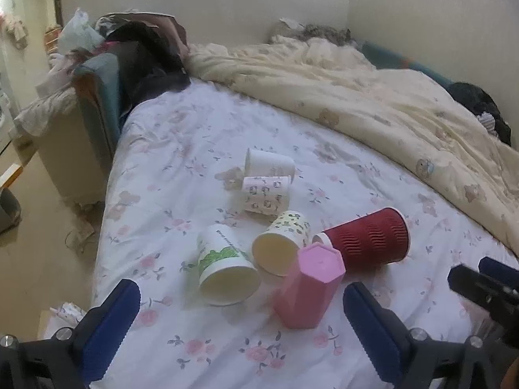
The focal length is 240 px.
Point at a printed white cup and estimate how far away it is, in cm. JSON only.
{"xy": [229, 277], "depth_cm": 25.4}
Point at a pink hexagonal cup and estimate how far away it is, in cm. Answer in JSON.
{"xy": [305, 295], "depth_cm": 22.5}
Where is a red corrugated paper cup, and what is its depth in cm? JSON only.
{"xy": [372, 240], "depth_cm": 28.1}
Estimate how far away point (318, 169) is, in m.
0.493
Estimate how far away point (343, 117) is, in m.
0.558
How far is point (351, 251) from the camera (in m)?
0.281
